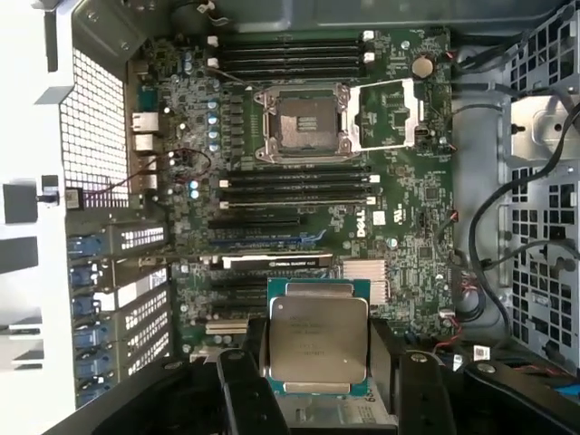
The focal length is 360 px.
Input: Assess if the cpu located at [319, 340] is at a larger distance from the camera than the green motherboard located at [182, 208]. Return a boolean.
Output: false
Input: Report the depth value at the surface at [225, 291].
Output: 0.359 metres or so.
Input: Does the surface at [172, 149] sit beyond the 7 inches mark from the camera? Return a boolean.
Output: true
